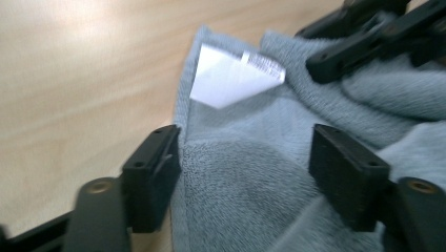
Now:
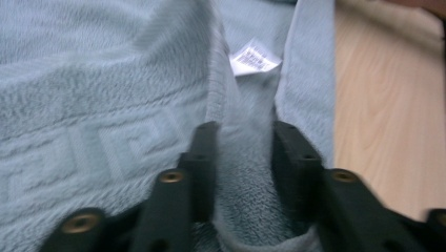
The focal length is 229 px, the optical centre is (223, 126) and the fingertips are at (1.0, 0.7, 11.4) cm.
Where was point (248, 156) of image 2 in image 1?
[398, 170]
